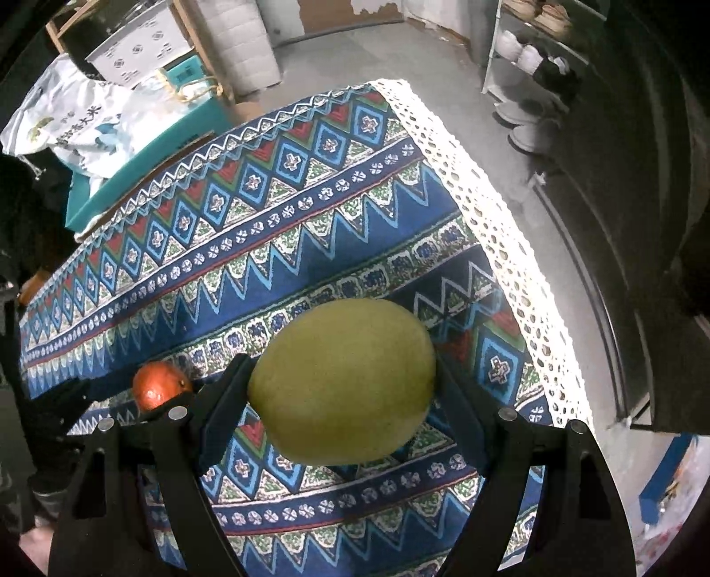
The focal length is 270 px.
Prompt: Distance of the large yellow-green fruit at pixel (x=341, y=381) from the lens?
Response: 8.4 centimetres

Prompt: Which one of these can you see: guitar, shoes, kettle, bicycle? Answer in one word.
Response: Shoes

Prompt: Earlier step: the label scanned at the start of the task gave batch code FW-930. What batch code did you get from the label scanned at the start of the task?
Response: The batch code from the label was FW-930.

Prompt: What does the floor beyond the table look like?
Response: The floor is plain and grey, like bare concrete.

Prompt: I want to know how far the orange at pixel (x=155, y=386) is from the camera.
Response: 13.9 centimetres

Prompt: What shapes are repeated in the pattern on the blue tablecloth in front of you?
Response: Diamonds, zigzags and small flowers

